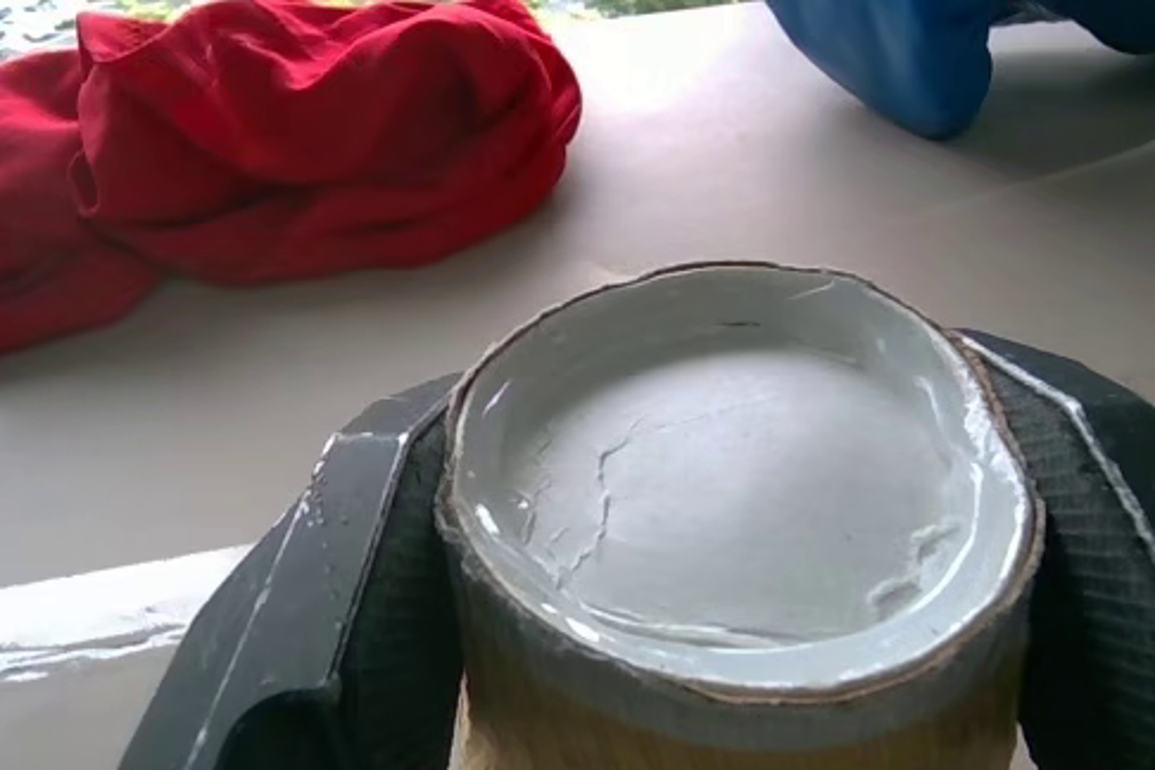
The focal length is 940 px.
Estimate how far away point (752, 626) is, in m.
0.07
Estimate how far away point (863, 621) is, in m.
0.07
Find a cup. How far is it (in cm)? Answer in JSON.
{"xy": [740, 509], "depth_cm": 7.5}
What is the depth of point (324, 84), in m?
0.28
